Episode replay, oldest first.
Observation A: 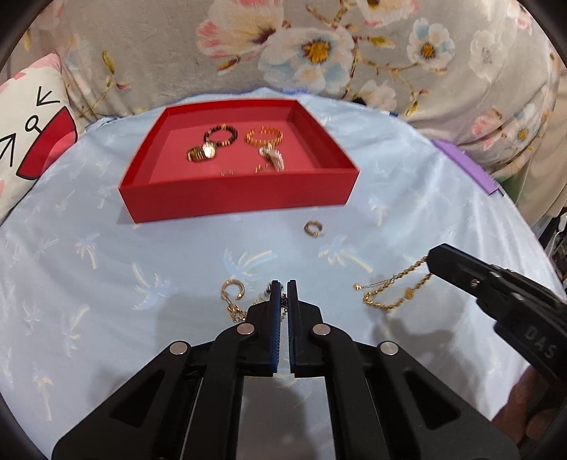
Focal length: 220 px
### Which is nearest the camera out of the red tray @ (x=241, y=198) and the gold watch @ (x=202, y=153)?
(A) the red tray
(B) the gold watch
(A)

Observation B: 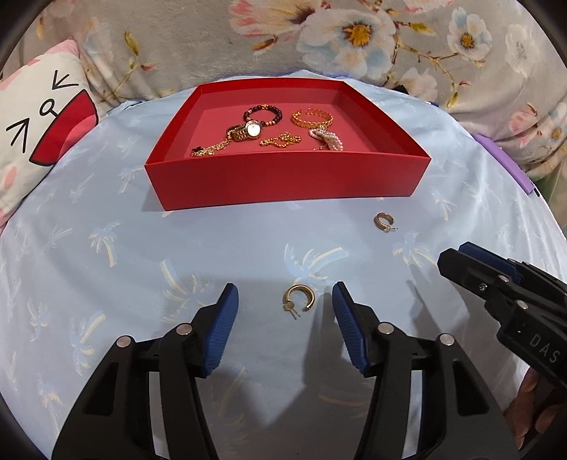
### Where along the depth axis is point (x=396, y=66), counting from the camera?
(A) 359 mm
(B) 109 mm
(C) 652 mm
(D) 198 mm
(A)

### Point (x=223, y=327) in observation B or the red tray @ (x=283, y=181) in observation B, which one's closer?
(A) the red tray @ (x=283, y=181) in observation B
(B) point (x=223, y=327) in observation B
(B)

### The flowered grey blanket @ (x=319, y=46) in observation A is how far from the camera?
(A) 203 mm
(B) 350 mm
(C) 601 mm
(B)

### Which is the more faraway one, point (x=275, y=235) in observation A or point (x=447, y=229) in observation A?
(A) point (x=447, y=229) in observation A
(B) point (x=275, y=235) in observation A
(A)

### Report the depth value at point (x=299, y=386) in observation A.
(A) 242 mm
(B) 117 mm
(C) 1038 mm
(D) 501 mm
(B)

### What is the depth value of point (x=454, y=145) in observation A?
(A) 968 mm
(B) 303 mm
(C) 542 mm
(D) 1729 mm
(C)

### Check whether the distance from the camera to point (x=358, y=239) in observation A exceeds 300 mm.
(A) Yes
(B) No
(B)

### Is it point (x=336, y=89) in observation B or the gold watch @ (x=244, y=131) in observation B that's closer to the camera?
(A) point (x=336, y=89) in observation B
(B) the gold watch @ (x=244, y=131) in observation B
(B)

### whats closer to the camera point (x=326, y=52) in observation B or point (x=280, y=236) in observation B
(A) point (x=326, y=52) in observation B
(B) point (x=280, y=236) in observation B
(B)

